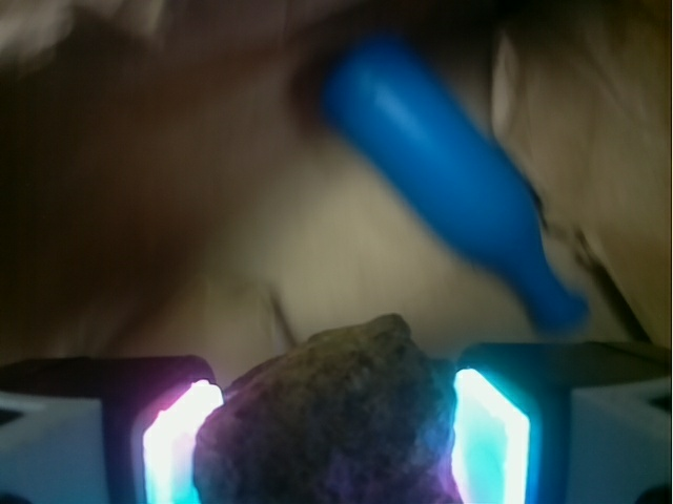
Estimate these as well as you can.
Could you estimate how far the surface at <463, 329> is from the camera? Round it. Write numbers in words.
Twelve centimetres.
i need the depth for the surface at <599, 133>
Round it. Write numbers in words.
Eleven centimetres.
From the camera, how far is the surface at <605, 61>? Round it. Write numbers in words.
Eleven centimetres.
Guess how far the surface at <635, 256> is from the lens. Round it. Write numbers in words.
Eleven centimetres.
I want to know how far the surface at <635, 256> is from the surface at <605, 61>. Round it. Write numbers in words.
Seven centimetres.
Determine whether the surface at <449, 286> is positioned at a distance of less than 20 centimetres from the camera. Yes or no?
Yes.
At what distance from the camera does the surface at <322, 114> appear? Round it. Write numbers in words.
Thirteen centimetres.
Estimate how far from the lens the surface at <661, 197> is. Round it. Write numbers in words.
Eleven centimetres.
